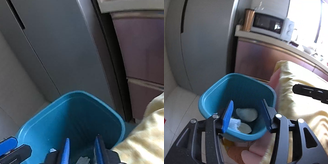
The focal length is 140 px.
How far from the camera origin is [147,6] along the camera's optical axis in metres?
0.39

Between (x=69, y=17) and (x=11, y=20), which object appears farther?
(x=11, y=20)

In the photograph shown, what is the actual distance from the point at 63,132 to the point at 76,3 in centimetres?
42.9

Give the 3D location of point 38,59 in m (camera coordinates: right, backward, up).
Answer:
(-0.300, -0.944, 0.165)

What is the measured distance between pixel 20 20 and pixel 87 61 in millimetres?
529

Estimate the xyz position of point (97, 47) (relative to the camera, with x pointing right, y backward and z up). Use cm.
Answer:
(6.1, -55.9, 13.9)

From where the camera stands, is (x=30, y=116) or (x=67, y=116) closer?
(x=67, y=116)

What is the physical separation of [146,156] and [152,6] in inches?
17.51

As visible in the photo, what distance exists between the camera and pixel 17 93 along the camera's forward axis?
4.245ft

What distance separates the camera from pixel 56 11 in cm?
54.2

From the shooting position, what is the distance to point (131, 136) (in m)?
0.14

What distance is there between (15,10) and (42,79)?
0.62 m

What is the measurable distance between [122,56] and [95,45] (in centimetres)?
14.5

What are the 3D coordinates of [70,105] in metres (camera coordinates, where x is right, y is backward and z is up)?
(-0.027, -0.336, -0.055)

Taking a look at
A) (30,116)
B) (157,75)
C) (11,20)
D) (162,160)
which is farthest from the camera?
(30,116)

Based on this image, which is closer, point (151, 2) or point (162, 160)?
point (162, 160)

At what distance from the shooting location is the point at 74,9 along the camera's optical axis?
47.9 centimetres

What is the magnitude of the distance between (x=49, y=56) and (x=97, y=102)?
24.59 inches

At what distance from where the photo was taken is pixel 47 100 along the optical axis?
1.44m

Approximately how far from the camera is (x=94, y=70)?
0.66 metres

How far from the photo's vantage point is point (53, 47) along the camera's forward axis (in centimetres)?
73.4

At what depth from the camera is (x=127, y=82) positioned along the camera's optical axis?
68.4cm

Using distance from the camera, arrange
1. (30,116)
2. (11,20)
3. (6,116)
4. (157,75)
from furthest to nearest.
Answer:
(30,116) → (6,116) → (11,20) → (157,75)
